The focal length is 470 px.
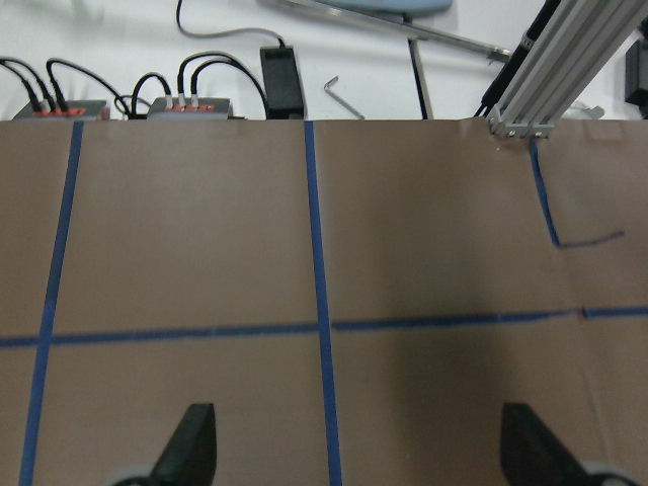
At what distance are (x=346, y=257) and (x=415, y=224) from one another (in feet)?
0.267

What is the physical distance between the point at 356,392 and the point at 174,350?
0.162 metres

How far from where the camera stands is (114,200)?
18.01 inches

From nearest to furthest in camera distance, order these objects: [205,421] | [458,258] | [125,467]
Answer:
[205,421], [125,467], [458,258]

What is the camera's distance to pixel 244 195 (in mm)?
473

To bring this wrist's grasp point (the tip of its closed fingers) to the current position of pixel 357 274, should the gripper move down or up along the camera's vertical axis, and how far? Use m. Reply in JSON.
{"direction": "up", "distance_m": 0.029}

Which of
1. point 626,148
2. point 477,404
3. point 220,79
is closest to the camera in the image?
point 477,404

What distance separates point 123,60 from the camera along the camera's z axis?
2.026 ft

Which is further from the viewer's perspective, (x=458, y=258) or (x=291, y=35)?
(x=291, y=35)

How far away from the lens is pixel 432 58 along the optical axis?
674 millimetres

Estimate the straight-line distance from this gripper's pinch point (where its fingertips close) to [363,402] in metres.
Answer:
0.258

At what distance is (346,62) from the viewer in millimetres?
655

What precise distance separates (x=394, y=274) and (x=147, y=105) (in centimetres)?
36.2

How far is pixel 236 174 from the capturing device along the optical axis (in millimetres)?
481

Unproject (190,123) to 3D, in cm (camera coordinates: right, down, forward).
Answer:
(-14.4, -13.0, 50.0)

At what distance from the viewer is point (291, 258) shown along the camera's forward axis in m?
0.451

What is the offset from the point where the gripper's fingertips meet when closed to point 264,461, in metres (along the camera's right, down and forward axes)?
(-0.062, 0.118, 0.220)

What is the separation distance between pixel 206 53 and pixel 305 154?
0.248m

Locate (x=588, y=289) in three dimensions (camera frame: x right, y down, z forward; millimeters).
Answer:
(262, 44, 468)

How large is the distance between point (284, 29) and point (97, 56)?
253mm

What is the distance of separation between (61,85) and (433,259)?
50.7cm

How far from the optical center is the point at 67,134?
1.578 feet

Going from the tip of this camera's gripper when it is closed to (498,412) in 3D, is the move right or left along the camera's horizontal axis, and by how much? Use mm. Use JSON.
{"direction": "right", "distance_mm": 139}

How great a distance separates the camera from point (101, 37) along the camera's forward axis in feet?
2.069

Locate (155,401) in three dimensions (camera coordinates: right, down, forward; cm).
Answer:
(-14.2, 13.0, 39.0)

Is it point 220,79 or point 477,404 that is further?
point 220,79

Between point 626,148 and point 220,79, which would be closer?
point 626,148
